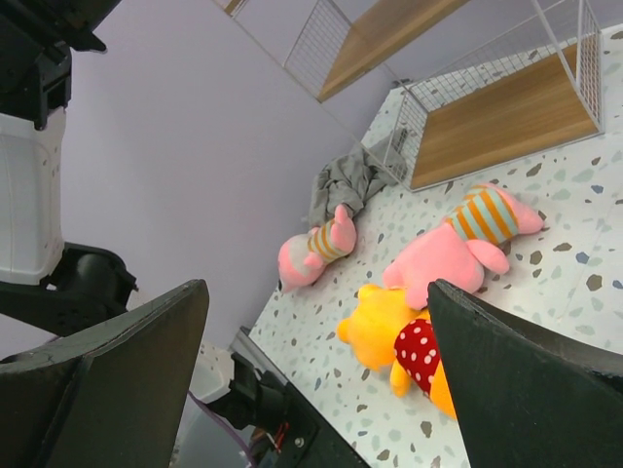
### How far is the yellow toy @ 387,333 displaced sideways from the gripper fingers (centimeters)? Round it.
Right by 9 centimeters

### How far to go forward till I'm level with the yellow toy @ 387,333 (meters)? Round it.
About 0.13 meters

